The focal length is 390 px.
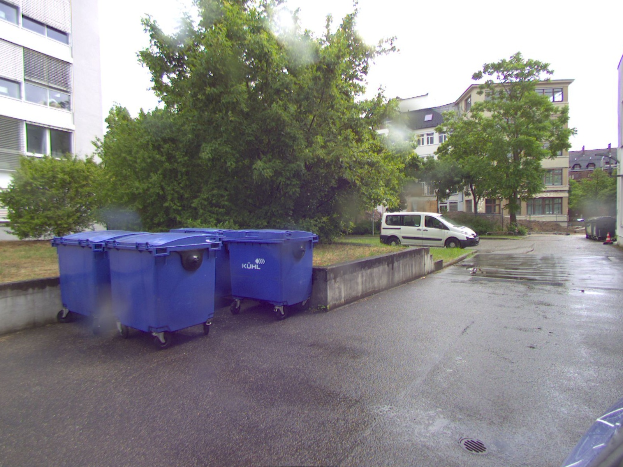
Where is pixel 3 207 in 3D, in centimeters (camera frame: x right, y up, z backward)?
(-1059, 86, -1295)

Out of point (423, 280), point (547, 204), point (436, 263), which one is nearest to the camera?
point (423, 280)

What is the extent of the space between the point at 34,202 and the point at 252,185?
8132mm

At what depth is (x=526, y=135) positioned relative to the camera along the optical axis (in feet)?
98.3

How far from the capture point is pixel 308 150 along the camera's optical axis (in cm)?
916

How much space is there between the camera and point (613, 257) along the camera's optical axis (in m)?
14.3

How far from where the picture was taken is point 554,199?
58351 millimetres

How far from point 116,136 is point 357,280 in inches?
300

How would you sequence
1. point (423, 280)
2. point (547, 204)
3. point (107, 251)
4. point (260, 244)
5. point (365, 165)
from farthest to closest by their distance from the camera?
point (547, 204) → point (365, 165) → point (423, 280) → point (260, 244) → point (107, 251)

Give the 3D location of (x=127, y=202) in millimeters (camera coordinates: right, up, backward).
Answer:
(-5005, 803, -10330)

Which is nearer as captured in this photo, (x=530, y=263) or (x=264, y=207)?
(x=264, y=207)

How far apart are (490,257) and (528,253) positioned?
5.44 ft

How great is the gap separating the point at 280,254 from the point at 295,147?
13.3 ft

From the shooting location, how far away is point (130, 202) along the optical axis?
34.1 ft

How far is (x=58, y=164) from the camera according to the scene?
43.3 feet

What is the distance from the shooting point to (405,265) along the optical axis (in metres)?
9.50

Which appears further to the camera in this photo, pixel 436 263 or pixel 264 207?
pixel 436 263

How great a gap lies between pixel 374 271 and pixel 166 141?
6215 mm

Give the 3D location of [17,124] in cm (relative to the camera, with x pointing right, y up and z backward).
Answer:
(-1279, 458, -1635)

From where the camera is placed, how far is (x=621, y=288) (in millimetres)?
8504

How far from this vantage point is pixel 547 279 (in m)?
9.96

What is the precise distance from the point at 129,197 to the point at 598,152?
20.1 metres
